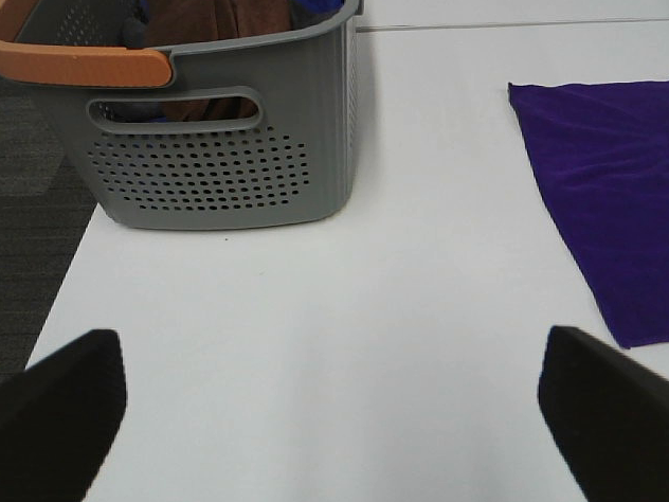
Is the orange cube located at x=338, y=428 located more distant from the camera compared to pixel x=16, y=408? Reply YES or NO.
No orange cube in view, so I can't say.

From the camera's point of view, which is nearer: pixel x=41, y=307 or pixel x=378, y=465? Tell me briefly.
Of pixel x=41, y=307 and pixel x=378, y=465, the one in front from the camera's view is pixel x=378, y=465.

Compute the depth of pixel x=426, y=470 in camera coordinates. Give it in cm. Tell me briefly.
Pixel x=426, y=470 appears at a camera distance of 34.3 centimetres.

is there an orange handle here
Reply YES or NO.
YES

